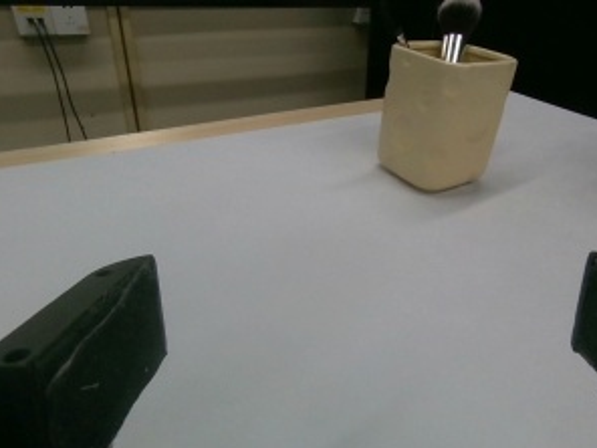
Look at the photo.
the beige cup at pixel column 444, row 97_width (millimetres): 94
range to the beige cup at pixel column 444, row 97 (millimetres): 331
